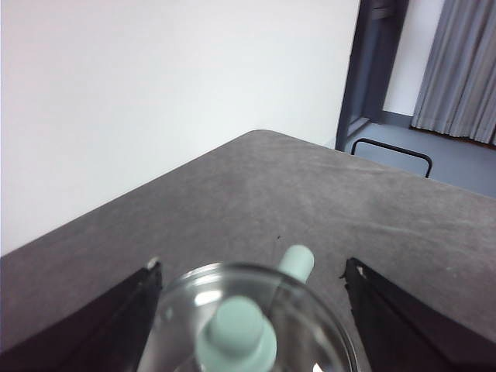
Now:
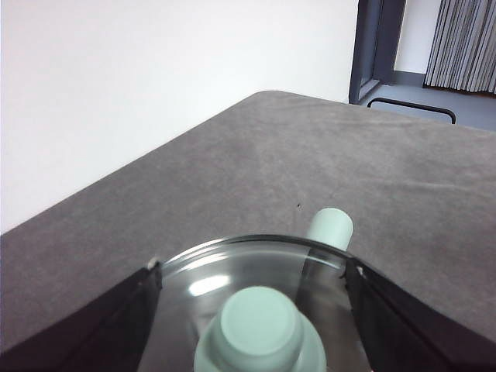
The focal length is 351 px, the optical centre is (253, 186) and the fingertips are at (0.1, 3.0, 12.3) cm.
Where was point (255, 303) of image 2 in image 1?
[239, 307]
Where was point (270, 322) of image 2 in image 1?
[246, 320]
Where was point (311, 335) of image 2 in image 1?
[269, 332]
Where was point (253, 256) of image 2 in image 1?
[238, 280]
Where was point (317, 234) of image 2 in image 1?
[286, 266]
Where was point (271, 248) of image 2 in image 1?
[252, 276]
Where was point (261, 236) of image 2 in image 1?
[245, 264]
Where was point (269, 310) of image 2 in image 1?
[247, 313]
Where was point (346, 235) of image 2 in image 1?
[307, 269]
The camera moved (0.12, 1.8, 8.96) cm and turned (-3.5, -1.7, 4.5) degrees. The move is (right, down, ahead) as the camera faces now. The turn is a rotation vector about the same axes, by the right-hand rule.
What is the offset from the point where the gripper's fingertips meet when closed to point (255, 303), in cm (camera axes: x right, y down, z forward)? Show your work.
Same point in image 1: (239, 307)
Lens distortion: small
Corrected for the turn = (239, 307) rotated by (3.5, 1.7, -4.5) degrees = (258, 284)
Parallax in y = 284 − 303 = -19 px
Pixels from centre = 284 − 186 = 98 px
Depth = (focal length × move down − pixels from centre × move ahead) ÷ parallax = (351 × 1.8 − 98 × 8.96) ÷ (-19) = (631.8 − 878.08) ÷ (-19) = -246.28 ÷ (-19) = 13.0 cm
Right of the camera = (x − centre x) × depth ÷ focal length = (255 − 253) × 13.0 ÷ 351 = 0.1 cm
Down from the camera = (y − centre y) × depth ÷ focal length = (303 − 186) × 13.0 ÷ 351 = 4.3 cm
Offset = (right, down, depth) − fingertips = (0.1, 4.3, 13.0) − (0.1, 3.0, 12.3) = (0.0, 1.3, 0.7) cm
Would the fingertips close on that exact spot? maybe
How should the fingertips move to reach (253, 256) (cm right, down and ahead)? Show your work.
Same point in image 1: (238, 280)
Lens distortion: small
Corrected for the turn = (238, 280) rotated by (3.5, 1.7, -4.5) degrees = (255, 258)
Parallax in x = 255 − 253 = 2 px, too small to triangulate
Depth ≈ 20.3 cm
Right of the camera = (x − centre x) × depth ÷ focal length = (253 − 253) × 20.3 ÷ 351 = 0.0 cm
Down from the camera = (y − centre y) × depth ÷ focal length = (256 − 186) × 20.3 ÷ 351 = 4.0 cm
Offset = (right, down, depth) − fingertips = (0.0, 4.0, 20.3) − (0.1, 3.0, 12.3) = (-0.1, 1.0, 8.0) cm
Would the fingertips close on that exact spot? no
